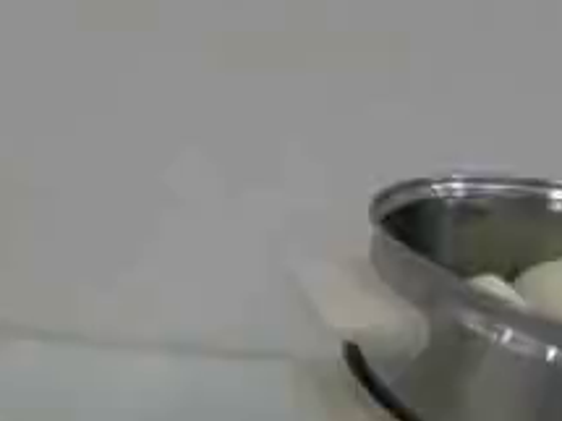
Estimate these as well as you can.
The point at column 165, row 265 is at a depth of 73cm.
The image puts the point at column 194, row 320 at a depth of 75cm.
Looking through the camera, the point at column 511, row 252 is about 54cm away.
